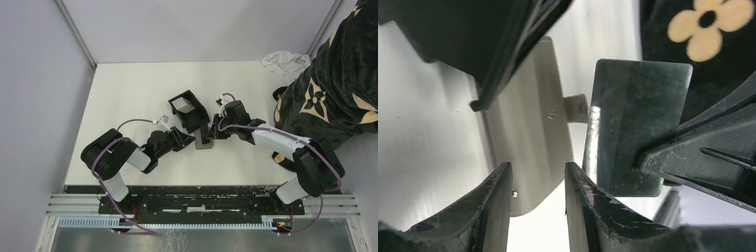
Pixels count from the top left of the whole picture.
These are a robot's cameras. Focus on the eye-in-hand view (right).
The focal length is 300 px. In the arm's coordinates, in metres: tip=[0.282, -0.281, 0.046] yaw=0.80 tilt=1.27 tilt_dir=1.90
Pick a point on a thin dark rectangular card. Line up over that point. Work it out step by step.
Thin dark rectangular card: pixel (637, 117)
Going straight down, the gripper lands at: (481, 169)
Offset right in the picture ~ 0.040 m
Offset up in the picture ~ 0.028 m
Picture right, in the arm's axes = (cos(yaw), sin(yaw)) = (cos(0.80), sin(0.80)) = (0.697, 0.717)
Picture up, in the arm's axes = (-sin(yaw), cos(yaw)) = (-0.717, 0.697)
Move = offset right * picture right + offset up * picture up = 0.040 * (0.697, 0.717) + 0.028 * (-0.717, 0.697) = (0.008, 0.048) m
Goal = tip + move = (0.282, -0.281) + (0.008, 0.048) = (0.290, -0.233) m
Distance to move = sqrt(0.008**2 + 0.048**2) = 0.049 m
Lined up already (within 0.02 m)? 0.049 >= 0.02, so no
